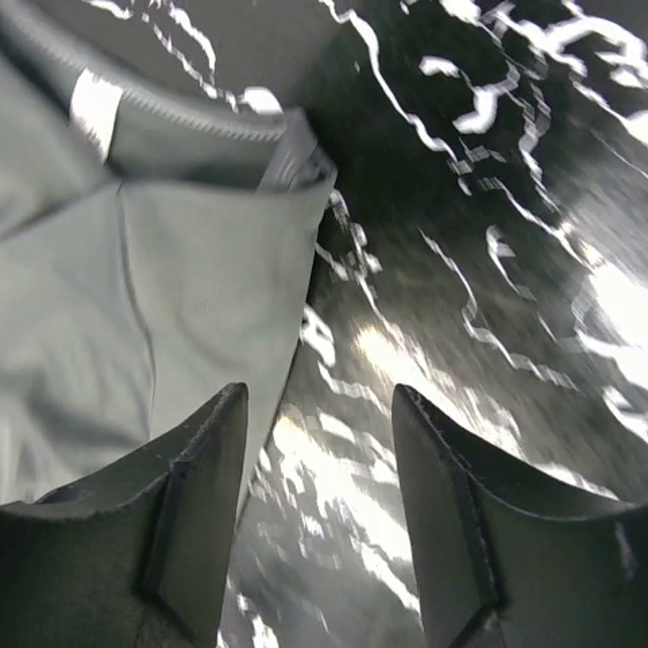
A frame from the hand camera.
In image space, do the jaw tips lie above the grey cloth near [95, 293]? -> No.
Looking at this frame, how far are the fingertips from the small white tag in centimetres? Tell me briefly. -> The small white tag is 16.9 cm away.
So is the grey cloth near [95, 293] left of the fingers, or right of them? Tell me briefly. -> Looks like left.
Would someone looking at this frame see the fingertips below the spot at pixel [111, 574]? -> No.
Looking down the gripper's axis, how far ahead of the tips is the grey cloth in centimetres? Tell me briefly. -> Roughly 10.0 cm.
